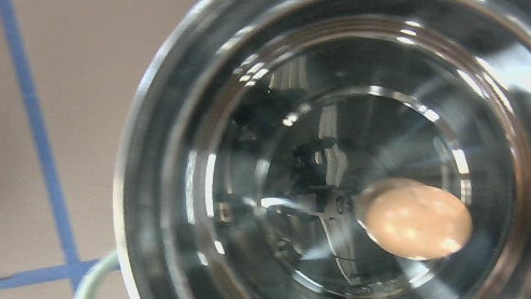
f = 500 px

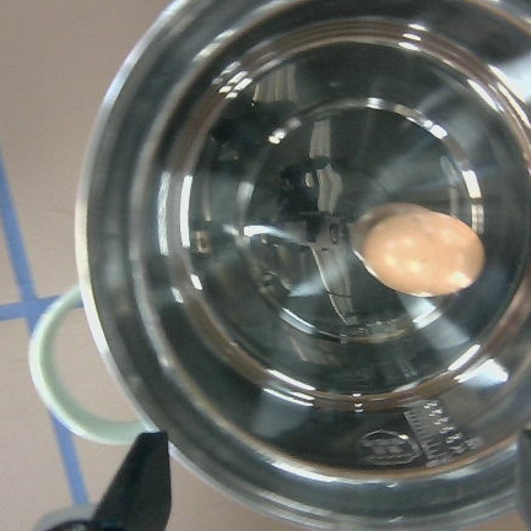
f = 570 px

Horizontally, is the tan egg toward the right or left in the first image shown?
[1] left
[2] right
[2]
